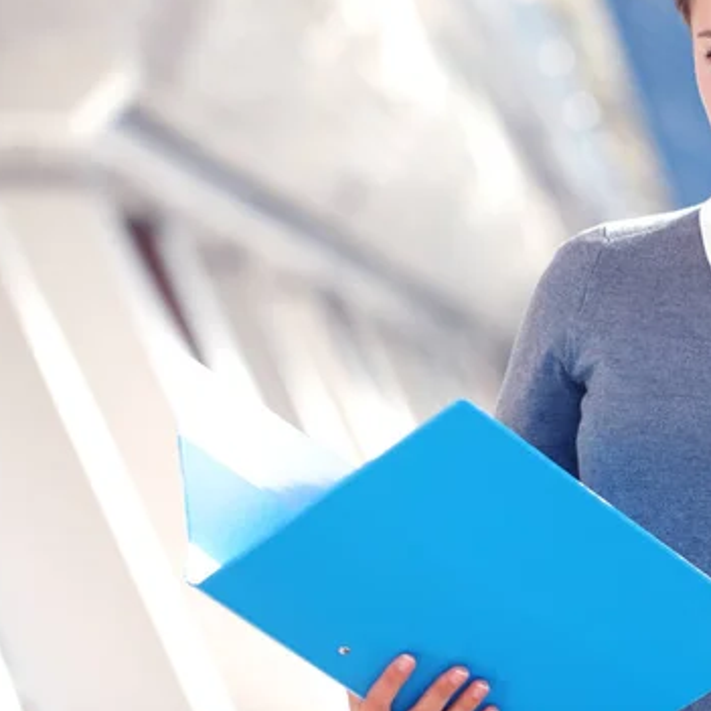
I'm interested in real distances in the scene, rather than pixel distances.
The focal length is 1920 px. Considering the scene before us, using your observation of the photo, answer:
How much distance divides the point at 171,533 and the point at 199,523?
8.22 m

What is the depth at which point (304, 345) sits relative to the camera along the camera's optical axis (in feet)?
60.0

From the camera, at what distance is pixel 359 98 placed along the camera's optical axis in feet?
42.2

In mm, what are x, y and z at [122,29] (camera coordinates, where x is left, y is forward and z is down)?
(1059, 8725, -1483)

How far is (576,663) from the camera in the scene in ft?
6.49

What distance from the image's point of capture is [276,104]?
489 inches

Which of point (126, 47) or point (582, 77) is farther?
point (582, 77)

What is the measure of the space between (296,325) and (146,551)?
989 cm

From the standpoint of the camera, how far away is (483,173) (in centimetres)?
1804

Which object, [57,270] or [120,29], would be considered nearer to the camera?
[120,29]

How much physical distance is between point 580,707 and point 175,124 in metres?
10.5

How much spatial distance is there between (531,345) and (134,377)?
316 inches

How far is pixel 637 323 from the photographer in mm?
2202

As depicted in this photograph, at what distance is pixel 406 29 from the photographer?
11910 mm

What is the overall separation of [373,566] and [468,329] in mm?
32020

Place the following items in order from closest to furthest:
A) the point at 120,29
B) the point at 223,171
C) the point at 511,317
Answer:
the point at 120,29 → the point at 223,171 → the point at 511,317

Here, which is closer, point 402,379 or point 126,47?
point 126,47

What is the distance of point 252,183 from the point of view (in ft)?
50.0

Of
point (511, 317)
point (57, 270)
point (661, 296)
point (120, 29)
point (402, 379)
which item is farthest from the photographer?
point (511, 317)

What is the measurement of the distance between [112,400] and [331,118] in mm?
3874

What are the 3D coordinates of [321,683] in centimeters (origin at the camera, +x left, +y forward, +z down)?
(18, 1000, 171)

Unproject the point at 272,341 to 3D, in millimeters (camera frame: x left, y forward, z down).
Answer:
(774, 17908, -133)

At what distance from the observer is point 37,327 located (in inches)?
350
